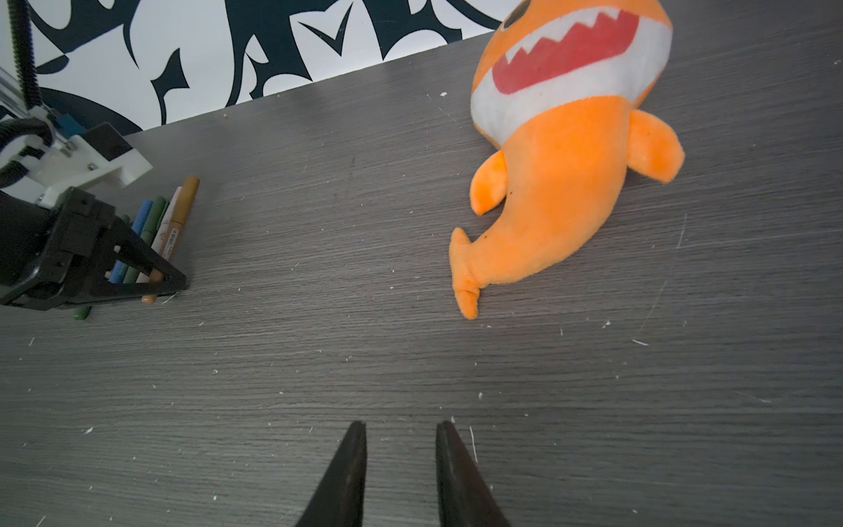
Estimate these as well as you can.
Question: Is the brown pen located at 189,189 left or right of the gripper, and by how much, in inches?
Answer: Left: 10.6 inches.

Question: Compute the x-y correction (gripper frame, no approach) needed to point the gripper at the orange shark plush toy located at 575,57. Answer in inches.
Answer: Right: 4.1 inches, up: 4.4 inches.

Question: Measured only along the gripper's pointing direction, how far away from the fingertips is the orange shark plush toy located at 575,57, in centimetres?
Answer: 14.4 centimetres.

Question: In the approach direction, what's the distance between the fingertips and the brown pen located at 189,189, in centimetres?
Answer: 32.3 centimetres.

